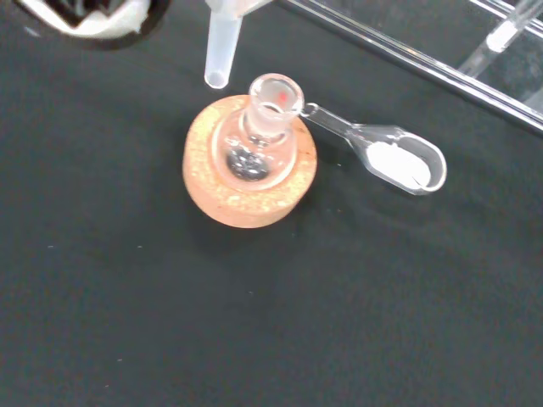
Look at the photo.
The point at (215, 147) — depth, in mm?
It's 298 mm away.
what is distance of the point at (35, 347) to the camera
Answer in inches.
The depth is 10.6 in.
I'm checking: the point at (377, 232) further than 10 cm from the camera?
Yes
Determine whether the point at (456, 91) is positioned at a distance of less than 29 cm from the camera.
No
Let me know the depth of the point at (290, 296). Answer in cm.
Estimated at 31.1 cm.
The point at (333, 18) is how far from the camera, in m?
I'd say 0.392 m.
